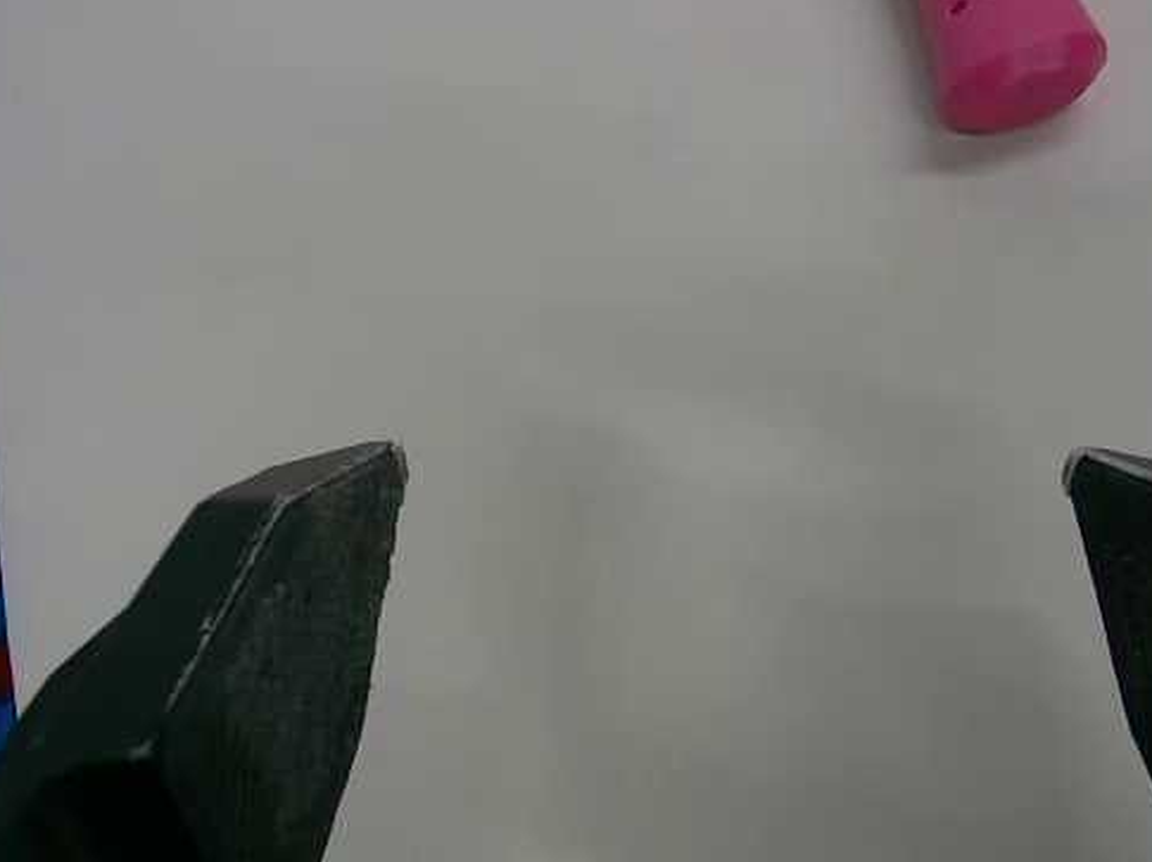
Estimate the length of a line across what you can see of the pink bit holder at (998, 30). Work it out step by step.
Physical span ≈ 2.3 cm
Edges: (930, 48), (1084, 8)
Span in pixels = sqrt((1084 - 930)^2 + (48 - 8)^2) = 159 px
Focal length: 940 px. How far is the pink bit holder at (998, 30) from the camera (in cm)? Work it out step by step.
Depth = focal length * physical span / span in pixels = 940 * 2.3 / 159 = 13.6 cm
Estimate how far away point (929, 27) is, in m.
0.15
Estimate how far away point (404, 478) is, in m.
0.10
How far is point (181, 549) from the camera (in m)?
0.07
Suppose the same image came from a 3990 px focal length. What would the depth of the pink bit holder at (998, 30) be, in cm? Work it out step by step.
Depth = focal length * physical span / span in pixels = 3990 * 2.3 / 159 = 57.7 cm
